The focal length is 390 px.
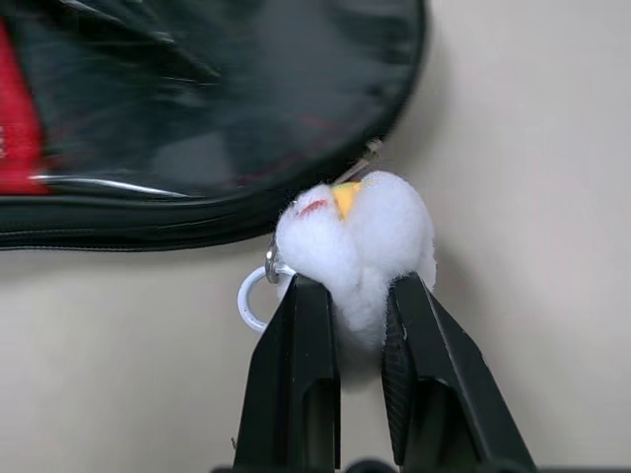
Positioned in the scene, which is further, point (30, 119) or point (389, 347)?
point (30, 119)

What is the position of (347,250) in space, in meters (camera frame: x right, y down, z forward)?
(0.007, 0.003, 0.077)

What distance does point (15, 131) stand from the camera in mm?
121

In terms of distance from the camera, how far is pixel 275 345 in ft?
0.216

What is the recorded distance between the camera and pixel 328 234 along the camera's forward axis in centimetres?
7.9

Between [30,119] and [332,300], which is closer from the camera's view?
[332,300]

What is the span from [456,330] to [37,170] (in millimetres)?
126

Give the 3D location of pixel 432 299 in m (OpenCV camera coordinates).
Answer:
(0.022, 0.012, 0.071)

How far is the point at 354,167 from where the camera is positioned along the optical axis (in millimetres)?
133

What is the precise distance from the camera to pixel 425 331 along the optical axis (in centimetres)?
6.6

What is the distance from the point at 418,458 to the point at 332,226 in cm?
4.5

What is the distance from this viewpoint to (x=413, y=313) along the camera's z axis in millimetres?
68

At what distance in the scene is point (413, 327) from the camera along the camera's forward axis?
6.6 centimetres

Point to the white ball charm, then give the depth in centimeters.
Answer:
(360, 247), 7.8 centimeters

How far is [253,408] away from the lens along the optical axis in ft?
0.196
